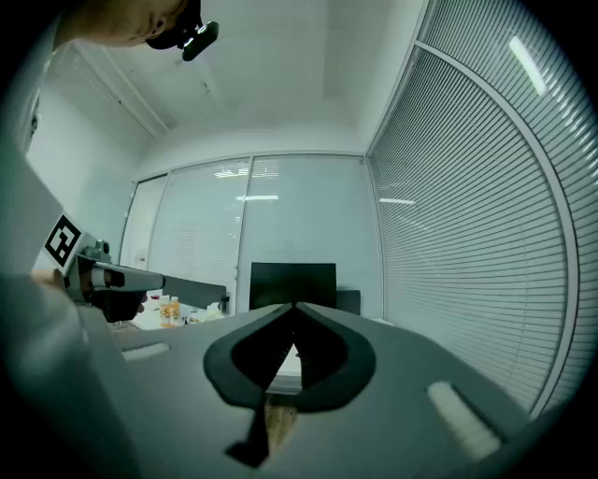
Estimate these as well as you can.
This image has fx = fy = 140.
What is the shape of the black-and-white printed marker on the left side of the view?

The marker is square.

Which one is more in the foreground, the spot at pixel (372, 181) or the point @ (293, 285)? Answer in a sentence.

I'd say the point @ (293, 285).

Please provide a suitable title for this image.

A Wrist-Camera View of a Bright Office with a Gripper in the Foreground.

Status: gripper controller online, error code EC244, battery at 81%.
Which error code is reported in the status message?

The reported error code is EC244.

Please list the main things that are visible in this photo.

The view includes a gripper, window blinds, glass panels, a dark screen-like panel, small orange bottles, a square black-and-white marker and part of a person.

